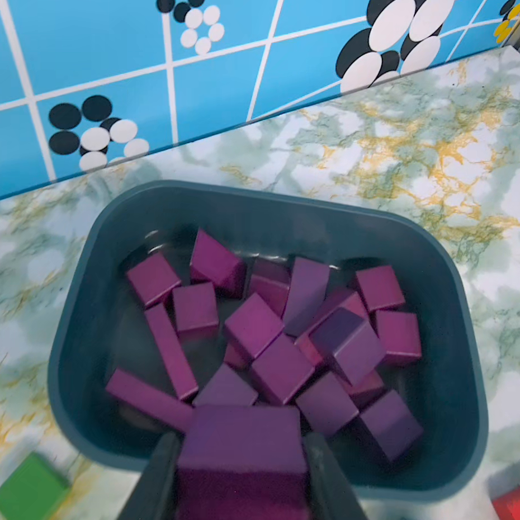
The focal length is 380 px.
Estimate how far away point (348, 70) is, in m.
0.424
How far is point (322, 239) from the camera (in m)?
0.289
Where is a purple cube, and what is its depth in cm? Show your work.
Pixel: (326, 405)
Edge pixels: (307, 421), (345, 391)
Size in pixels = √((345 − 307)² + (421 − 391)²) = 48 px
Real size ≈ 3.0 cm
Depth = focal length × real size ÷ size in pixels = 380 × 3.0 ÷ 48 = 23.8 cm
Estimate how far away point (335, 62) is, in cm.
40.3
